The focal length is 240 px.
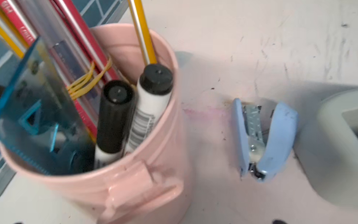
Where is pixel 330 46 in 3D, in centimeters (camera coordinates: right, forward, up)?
(15.5, 27.3, 6.6)

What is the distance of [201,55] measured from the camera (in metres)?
0.283

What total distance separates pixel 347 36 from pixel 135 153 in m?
0.278

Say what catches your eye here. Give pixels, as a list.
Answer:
- pink cup (138, 192)

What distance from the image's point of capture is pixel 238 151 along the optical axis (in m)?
0.204

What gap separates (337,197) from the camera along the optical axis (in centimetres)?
17.8

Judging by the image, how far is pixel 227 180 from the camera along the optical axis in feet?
0.669

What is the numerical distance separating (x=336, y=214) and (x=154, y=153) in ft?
0.467

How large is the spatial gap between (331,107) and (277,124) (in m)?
0.037

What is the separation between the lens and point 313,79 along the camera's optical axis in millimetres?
251

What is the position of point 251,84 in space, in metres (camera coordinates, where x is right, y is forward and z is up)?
(0.070, 0.254, 0.027)

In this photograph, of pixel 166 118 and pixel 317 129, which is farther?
pixel 317 129

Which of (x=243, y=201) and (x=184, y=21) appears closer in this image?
(x=243, y=201)

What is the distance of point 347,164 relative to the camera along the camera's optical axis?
15.6 cm

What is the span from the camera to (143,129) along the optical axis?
0.109 meters

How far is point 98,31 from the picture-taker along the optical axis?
0.501ft

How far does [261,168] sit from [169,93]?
0.369 feet

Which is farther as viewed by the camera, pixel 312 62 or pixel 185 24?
pixel 185 24
